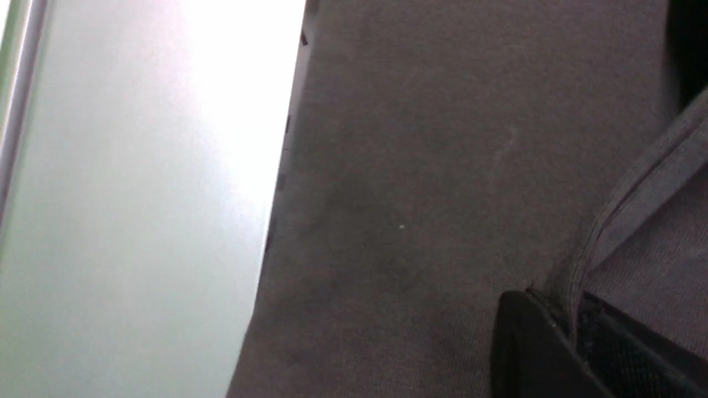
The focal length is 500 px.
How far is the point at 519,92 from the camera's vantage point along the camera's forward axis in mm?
142

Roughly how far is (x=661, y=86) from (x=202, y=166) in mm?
132

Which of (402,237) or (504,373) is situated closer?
(504,373)

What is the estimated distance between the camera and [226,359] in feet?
0.475

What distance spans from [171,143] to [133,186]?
1.8 cm

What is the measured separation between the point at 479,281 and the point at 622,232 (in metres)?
0.039

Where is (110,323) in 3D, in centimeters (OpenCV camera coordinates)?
(-7.4, 3.6, 15.1)

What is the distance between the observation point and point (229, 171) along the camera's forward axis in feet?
0.488

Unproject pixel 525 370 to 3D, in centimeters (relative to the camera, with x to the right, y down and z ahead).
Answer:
(3.0, 2.9, 8.9)

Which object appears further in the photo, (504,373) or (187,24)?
(187,24)

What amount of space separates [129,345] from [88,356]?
14 mm

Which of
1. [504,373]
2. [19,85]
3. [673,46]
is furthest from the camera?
[19,85]

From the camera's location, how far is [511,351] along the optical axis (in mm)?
100

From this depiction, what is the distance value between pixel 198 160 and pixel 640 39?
13.0 cm

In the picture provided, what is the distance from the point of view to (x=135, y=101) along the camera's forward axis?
15.6cm

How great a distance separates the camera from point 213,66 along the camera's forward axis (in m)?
0.153

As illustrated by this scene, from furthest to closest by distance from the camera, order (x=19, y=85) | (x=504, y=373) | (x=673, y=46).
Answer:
(x=19, y=85)
(x=673, y=46)
(x=504, y=373)

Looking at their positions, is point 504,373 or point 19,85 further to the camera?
point 19,85

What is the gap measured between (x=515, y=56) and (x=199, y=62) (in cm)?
9.4

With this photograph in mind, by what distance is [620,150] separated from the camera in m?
0.136

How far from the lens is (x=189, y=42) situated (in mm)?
155

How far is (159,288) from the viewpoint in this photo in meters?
0.149

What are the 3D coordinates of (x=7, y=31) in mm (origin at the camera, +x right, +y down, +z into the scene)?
(-116, -58, 165)
